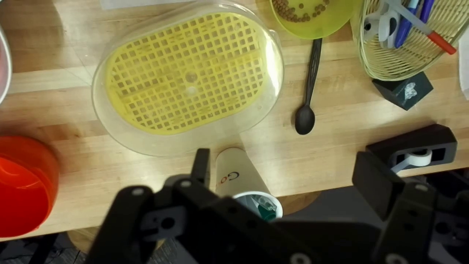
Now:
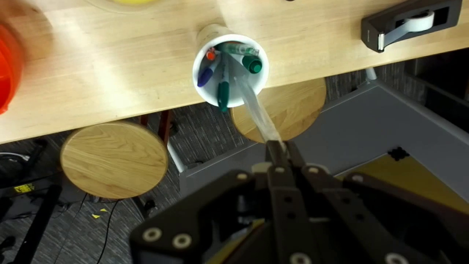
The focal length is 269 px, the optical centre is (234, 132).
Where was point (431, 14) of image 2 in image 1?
[430, 153]
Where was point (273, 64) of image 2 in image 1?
[283, 179]
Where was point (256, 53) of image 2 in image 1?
[274, 209]
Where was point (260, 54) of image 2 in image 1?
[277, 208]
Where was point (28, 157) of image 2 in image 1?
hidden
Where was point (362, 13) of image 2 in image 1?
[367, 141]
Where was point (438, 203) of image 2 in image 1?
on the gripper
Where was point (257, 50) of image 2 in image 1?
[275, 207]
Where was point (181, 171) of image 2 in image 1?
hidden
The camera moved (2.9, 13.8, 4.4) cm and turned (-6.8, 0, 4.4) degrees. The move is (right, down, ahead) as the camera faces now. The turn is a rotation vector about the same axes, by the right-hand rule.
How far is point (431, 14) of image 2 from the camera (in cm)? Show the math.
Match in image 1: (430, 153)
Lens distortion: small
Corrected for the turn = (430, 153) rotated by (6.8, 0, -4.4) degrees = (430, 106)
Disparity in y = 106 − 14 = 92 px
Pixels from centre = 106 − 132 = -26 px
Depth = (focal length × move down − pixels from centre × move ahead) ÷ disparity = (269 × 13.8 − (-26) × 4.4) ÷ 92 = (3712.2 − (-114.4)) ÷ 92 = 3826.6 ÷ 92 = 41.6 cm
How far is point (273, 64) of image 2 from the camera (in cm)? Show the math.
Match in image 1: (283, 179)
Lens distortion: small
Corrected for the turn = (283, 179) rotated by (6.8, 0, -4.4) degrees = (285, 143)
Disparity in y = 143 − 64 = 79 px
Pixels from centre = 143 − 132 = 11 px
Depth = (focal length × move down − pixels from centre × move ahead) ÷ disparity = (269 × 13.8 − 11 × 4.4) ÷ 79 = (3712.2 − 48.4) ÷ 79 = 3663.8 ÷ 79 = 46.4 cm
